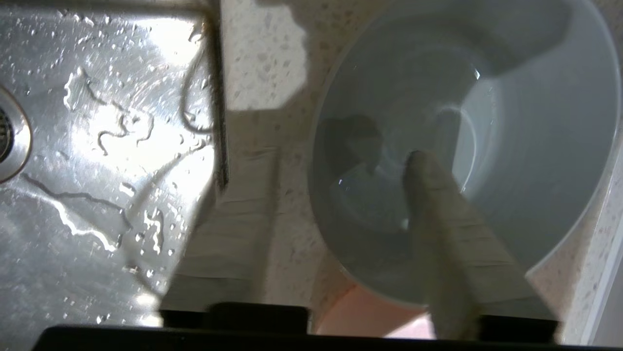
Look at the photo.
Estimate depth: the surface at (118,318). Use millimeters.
365 mm

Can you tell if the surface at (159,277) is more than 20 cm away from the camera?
yes

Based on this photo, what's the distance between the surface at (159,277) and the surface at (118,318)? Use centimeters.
7.1 cm

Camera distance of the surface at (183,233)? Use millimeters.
356 mm

